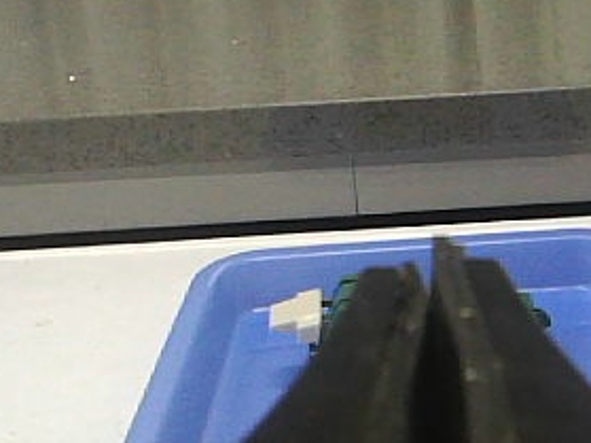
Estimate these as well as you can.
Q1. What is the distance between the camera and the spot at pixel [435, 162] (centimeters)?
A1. 73.2 centimeters

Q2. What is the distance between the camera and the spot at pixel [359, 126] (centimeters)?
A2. 72.3 centimeters

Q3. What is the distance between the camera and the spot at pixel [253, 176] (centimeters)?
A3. 74.6 centimeters

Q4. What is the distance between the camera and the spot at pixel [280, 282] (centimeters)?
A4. 64.3 centimeters

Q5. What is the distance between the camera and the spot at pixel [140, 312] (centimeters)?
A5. 66.1 centimeters

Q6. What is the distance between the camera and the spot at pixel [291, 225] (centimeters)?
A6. 76.1 centimeters

